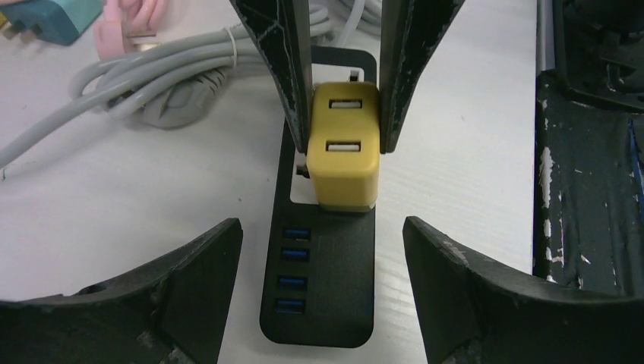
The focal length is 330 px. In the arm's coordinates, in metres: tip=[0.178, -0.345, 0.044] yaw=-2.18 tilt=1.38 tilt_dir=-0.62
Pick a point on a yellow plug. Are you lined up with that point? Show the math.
Yellow plug: at (342, 155)
Where the gripper would land if it went straight down: (322, 224)
Offset right in the picture: about 0.006 m
Offset up in the picture: about 0.009 m
Picture right, in the arm's axes = (cos(yaw), sin(yaw)) = (cos(-2.18), sin(-2.18)) = (-0.572, -0.820)
Picture up, in the arm's axes = (-sin(yaw), cos(yaw)) = (0.820, -0.572)
Move = offset right * picture right + offset up * picture up = 0.006 * (-0.572, -0.820) + 0.009 * (0.820, -0.572) = (0.004, -0.010) m
New position = tip + move = (0.178, -0.345) + (0.004, -0.010) = (0.182, -0.355) m
Length of the move = sqrt(0.004^2 + (-0.010)^2) = 0.011 m
Lined up (within 0.02 m)? 0.011 < 0.02, so yes
